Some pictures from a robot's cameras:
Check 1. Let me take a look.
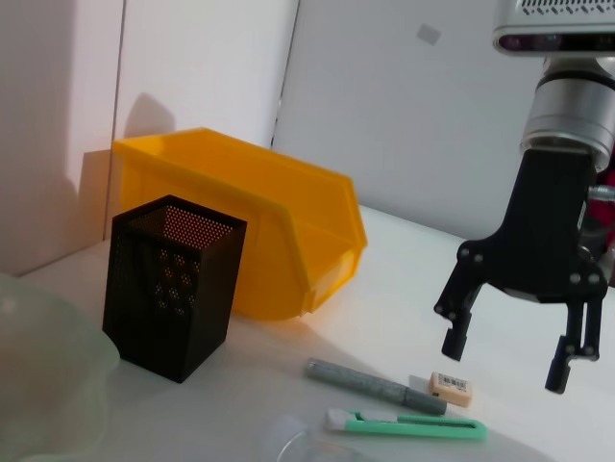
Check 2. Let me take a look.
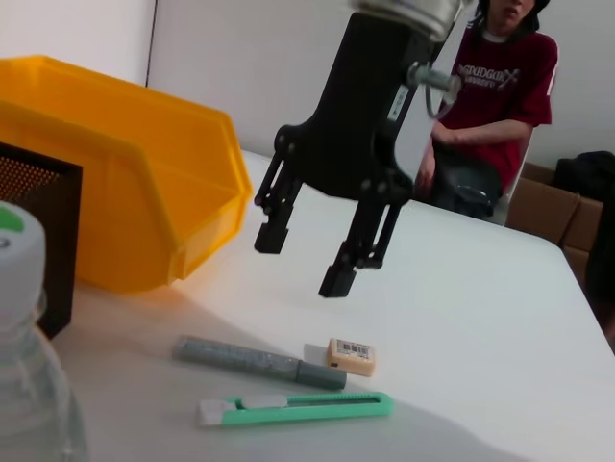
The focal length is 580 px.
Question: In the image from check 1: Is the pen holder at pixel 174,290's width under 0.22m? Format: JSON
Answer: {"estimate": true}

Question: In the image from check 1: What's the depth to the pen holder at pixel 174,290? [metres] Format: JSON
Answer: {"estimate_m": 0.404}

